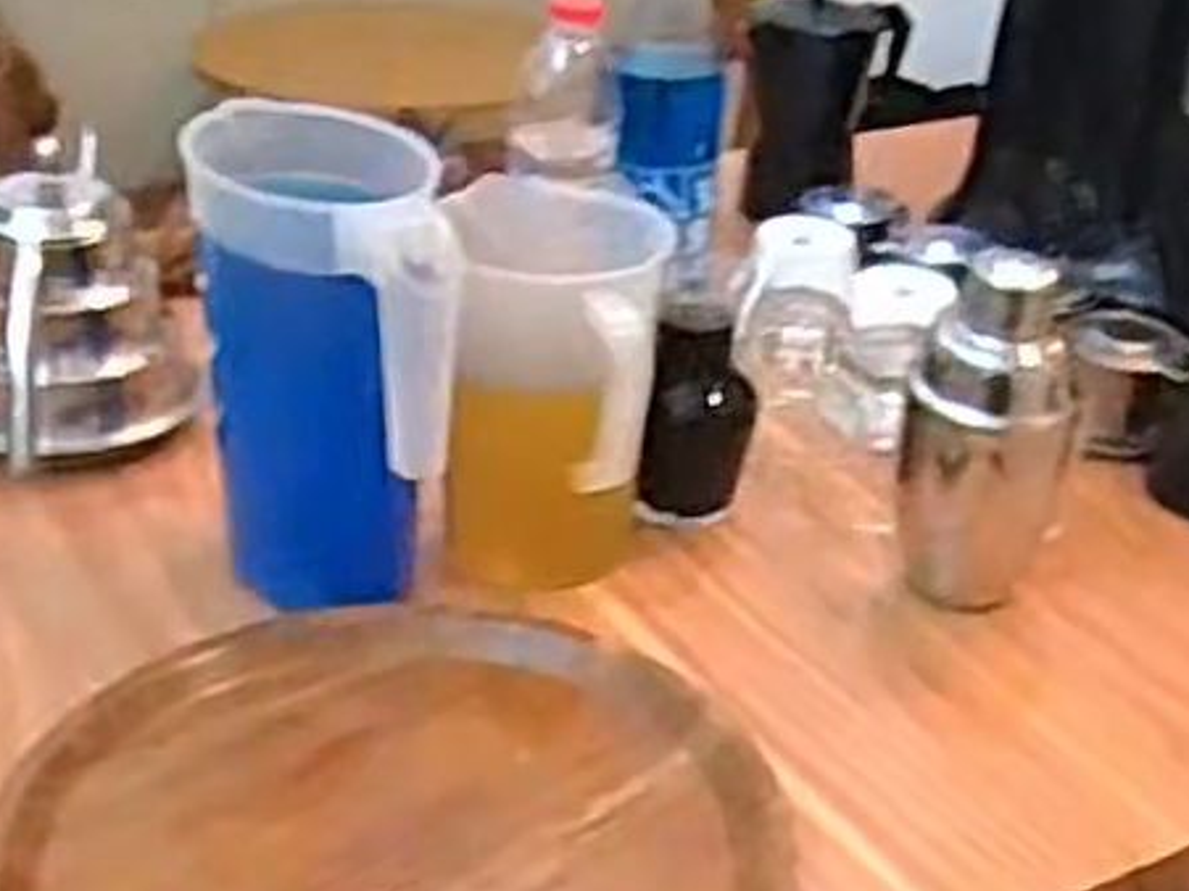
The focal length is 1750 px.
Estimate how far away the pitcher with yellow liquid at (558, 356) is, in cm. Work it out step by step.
Edge pixels: (550, 179), (550, 591)
Real size ≈ 19.5 cm
Size in the image = 591 - 179 = 412 px
Distance from the camera = focal length × real size / size in the image = 1750 × 19.5 / 412 = 82.8 cm
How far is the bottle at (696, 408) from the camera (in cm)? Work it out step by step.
Edge pixels: (716, 298), (685, 523)
Real size ≈ 11.7 cm
Size in the image = √((716 - 685)² + (523 - 298)²) = 227 px
Distance from the camera = focal length × real size / size in the image = 1750 × 11.7 / 227 = 90.2 cm
